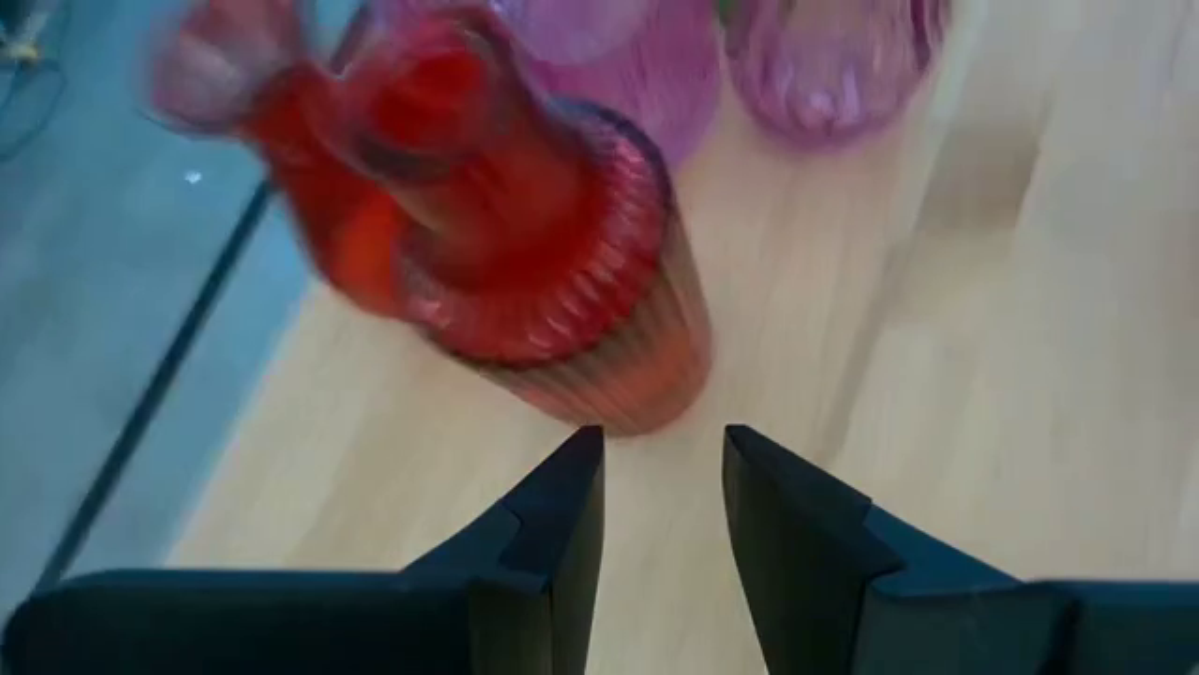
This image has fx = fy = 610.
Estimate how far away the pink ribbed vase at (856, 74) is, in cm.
16.4
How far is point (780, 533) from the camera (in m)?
0.079
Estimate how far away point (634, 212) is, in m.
0.121
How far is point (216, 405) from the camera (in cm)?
145.8
